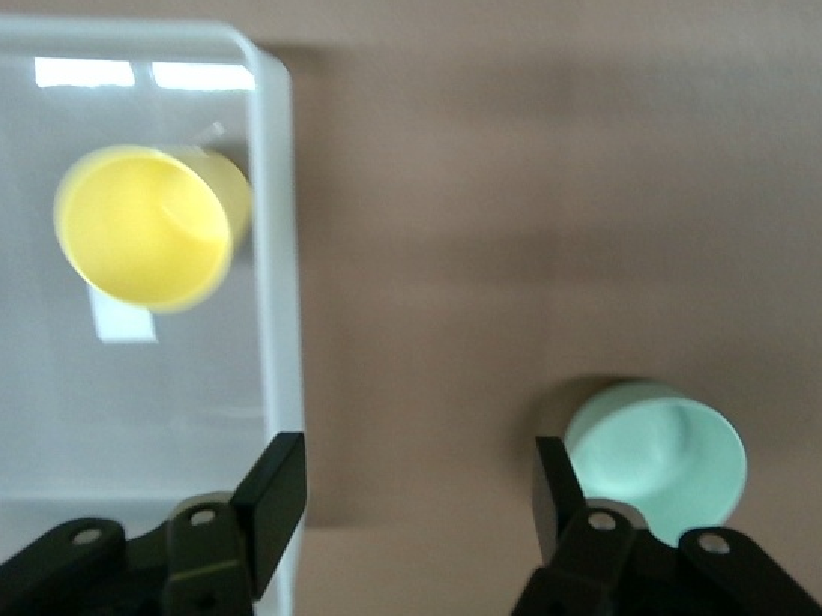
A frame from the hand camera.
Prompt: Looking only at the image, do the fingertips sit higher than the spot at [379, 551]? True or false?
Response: True.

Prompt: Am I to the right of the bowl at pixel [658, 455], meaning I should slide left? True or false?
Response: False.

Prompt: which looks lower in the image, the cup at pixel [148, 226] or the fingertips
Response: In the image, the fingertips appear lower than the cup at pixel [148, 226].

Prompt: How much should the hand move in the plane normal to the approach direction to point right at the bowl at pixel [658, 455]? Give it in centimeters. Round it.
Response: It's 16 cm right and 10 cm down in the gripper's frame.

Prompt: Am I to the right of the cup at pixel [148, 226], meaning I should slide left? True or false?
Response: True.

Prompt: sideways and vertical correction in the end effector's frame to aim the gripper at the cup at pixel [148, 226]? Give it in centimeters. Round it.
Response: To center the cup at pixel [148, 226] on the tool axis, the gripper moves 16 cm left and 7 cm up.

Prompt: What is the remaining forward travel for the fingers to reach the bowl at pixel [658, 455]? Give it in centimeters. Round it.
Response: Roughly 24 cm ahead of the tips.

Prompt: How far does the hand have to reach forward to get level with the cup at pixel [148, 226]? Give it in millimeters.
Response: 156 mm or so.

